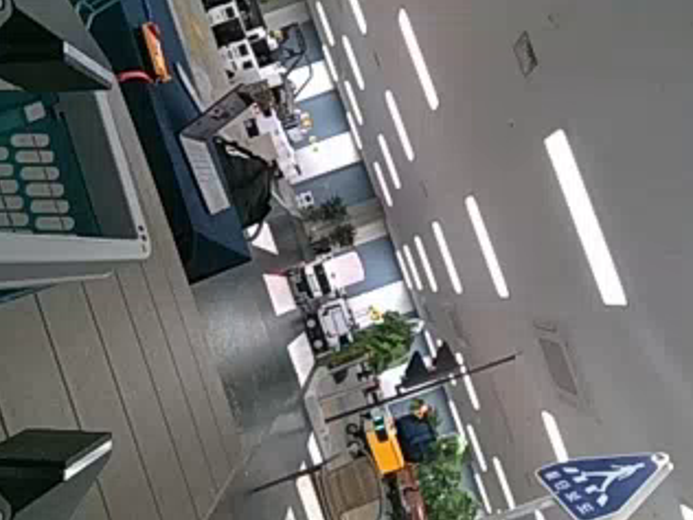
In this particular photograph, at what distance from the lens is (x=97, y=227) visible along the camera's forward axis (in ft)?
1.05

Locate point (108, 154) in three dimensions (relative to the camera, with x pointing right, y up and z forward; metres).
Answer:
(-0.159, 0.071, 0.315)

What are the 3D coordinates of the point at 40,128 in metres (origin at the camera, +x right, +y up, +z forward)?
(-0.209, 0.090, 0.319)

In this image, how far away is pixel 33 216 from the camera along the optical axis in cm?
32.3

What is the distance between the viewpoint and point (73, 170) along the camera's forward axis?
32.1 cm

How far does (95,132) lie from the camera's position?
31.5 centimetres

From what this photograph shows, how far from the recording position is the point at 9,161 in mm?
320

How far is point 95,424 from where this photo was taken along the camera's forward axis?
0.49 m

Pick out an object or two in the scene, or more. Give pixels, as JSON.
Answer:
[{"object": "table slats", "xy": [84, 369]}]

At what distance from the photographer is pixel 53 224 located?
32.3 cm

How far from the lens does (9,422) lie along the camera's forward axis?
39.1 cm
